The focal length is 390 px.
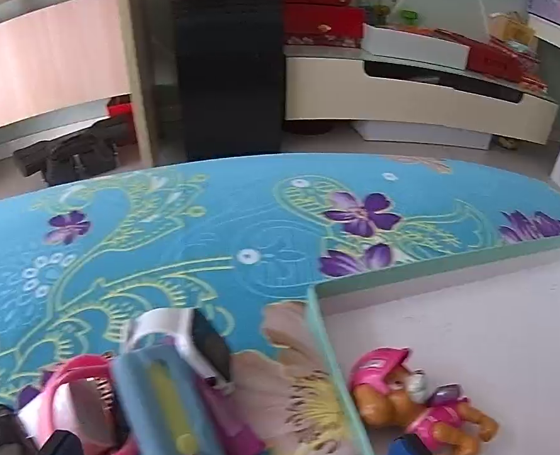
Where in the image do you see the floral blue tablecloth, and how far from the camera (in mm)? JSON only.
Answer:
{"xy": [163, 231], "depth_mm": 294}

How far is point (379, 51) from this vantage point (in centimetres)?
128.0

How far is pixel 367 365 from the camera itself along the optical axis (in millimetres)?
176

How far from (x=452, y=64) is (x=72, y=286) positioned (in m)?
1.540

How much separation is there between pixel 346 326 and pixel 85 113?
1.529 metres

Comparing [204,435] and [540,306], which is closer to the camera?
[204,435]

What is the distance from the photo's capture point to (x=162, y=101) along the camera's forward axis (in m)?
1.369

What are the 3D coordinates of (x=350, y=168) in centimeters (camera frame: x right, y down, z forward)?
(7.0, -6.0, 37.9)

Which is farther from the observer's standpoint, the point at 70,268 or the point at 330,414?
the point at 70,268

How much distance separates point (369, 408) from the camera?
16.1 centimetres

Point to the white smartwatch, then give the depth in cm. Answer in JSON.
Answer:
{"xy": [188, 340], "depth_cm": 16.8}

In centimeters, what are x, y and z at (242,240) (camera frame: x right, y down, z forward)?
(-2.8, 1.0, 29.1)

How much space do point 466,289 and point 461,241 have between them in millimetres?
58

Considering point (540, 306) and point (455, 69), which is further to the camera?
point (455, 69)

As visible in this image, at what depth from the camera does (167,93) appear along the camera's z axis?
1365 mm

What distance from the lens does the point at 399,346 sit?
22.5 cm

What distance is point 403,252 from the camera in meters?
0.294

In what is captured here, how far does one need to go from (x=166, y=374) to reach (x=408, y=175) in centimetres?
31.0

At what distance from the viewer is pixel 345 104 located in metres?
1.310
